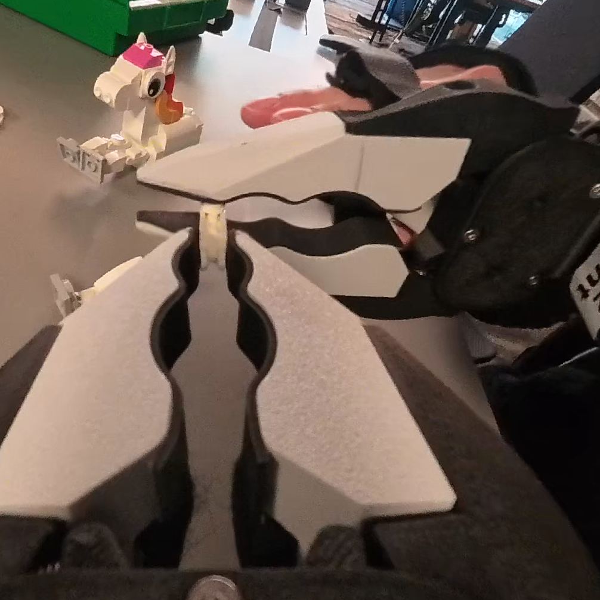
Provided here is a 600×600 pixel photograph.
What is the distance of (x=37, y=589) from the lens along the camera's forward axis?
48mm

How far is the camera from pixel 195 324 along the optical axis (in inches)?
9.00

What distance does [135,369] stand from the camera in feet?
0.268

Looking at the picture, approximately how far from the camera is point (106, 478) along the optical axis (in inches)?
2.51

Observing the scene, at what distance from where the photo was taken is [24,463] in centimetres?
6.4

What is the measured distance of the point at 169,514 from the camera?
0.499 ft

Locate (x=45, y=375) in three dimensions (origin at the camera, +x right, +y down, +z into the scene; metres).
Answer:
(-0.045, 0.013, 0.077)

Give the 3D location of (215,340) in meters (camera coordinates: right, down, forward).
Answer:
(-0.043, 0.019, 0.226)

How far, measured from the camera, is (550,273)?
0.201 m

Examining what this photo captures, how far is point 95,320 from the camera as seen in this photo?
0.091m

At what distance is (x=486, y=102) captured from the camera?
0.150 m
